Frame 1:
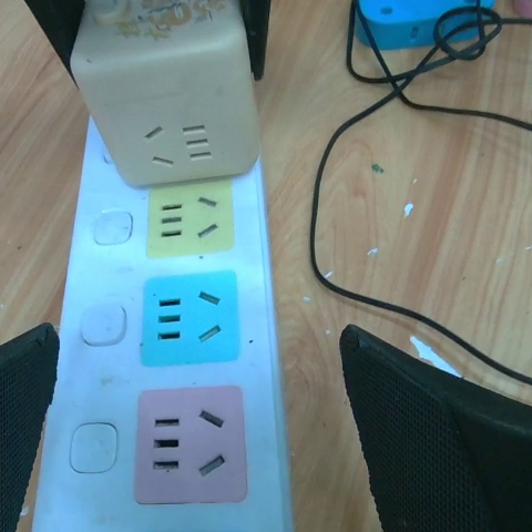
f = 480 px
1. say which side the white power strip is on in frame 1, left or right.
left
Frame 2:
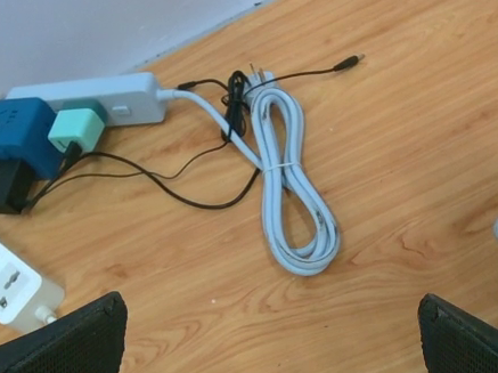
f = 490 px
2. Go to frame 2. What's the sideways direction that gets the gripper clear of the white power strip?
right
